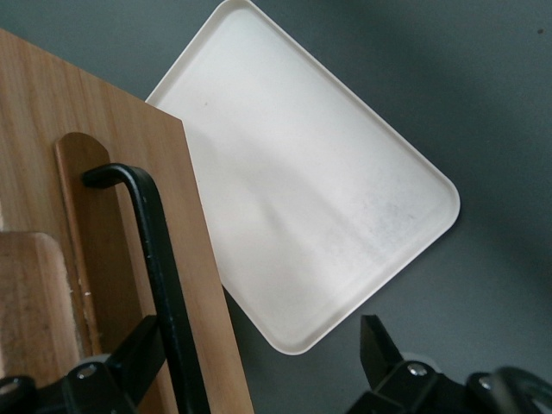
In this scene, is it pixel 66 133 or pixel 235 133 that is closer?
pixel 66 133

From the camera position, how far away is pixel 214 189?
1.418 ft

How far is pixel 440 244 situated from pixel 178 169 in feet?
0.89

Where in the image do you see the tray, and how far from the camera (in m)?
[302, 198], 0.393 m

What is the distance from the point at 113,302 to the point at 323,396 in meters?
0.32

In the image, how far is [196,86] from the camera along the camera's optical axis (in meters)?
0.44

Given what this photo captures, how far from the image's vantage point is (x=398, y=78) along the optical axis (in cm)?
35.8

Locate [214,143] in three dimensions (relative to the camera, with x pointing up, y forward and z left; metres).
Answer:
(0.083, 0.433, 0.085)

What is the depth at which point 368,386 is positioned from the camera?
0.37 m

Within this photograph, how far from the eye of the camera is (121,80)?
0.48 meters

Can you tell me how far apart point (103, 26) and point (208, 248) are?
44.8 cm

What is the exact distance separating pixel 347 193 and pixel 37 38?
563 mm

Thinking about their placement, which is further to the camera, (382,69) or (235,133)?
(235,133)

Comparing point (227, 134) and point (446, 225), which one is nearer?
point (446, 225)

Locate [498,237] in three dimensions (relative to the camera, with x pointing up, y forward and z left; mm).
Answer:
(-30, 328, -217)

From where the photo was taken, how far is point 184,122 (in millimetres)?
448

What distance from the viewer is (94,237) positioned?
5.99 inches

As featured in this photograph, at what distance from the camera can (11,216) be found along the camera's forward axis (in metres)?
0.13

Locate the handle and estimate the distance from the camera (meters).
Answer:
(159, 259), 0.139 meters
